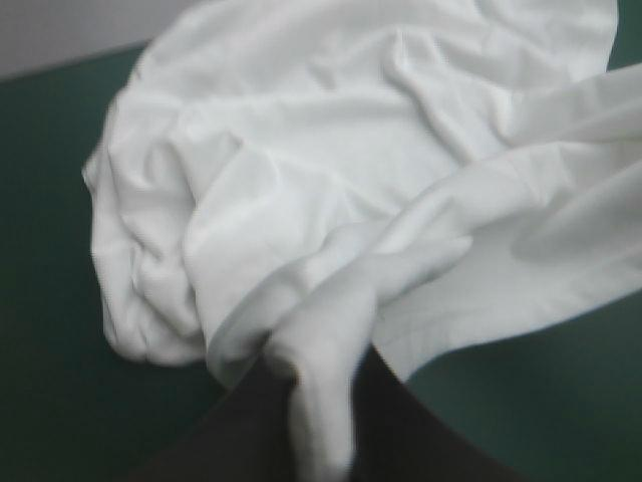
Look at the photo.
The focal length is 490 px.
- Camera-to-point at (258, 465) range (cm)? Just the number.
= 6.1
- Find the distance between the point at (286, 406) and the camera. Report lengths in cm. Just the number.
= 7.9
- what depth is the point at (274, 429) at
Report lengths in cm. Just the number.
= 7.2
- Tell me how far it is between the point at (400, 445) and the point at (355, 378). Report lengths in cm. Just the number.
= 2.1
- Of the point at (380, 466) and the point at (361, 362), which is a longer way from the camera?
= point at (361, 362)
